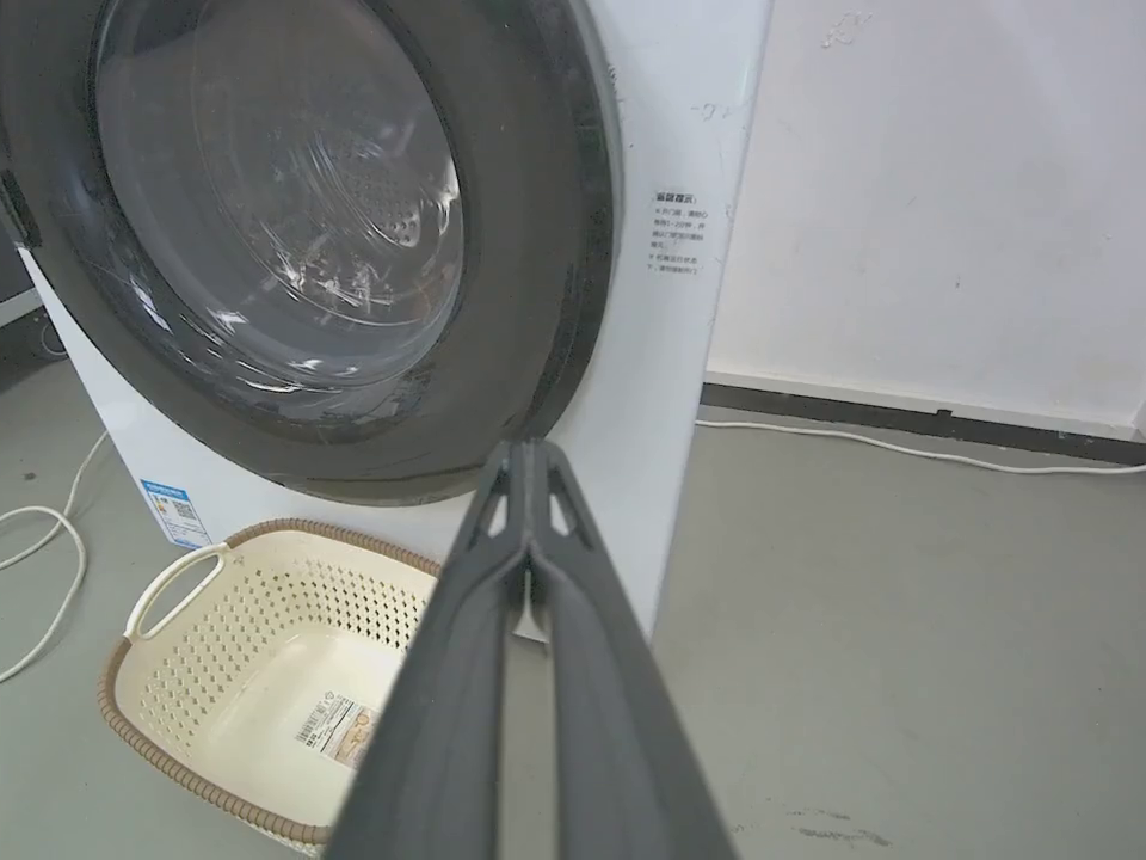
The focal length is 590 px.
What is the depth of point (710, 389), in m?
0.97
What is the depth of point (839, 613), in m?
0.67
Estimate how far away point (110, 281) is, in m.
0.47
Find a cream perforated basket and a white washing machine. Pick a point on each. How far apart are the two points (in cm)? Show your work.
Cream perforated basket: at (244, 682), depth: about 61.0 cm
White washing machine: at (370, 204), depth: about 42.2 cm
Gap in the image plane: about 46.7 cm
Depth gap = 61.0 - 42.2 = 18.8 cm
Distance = sqrt(gap in the image plane^2 + depth gap^2) = sqrt(46.7^2 + 18.8^2) = 50.3 cm
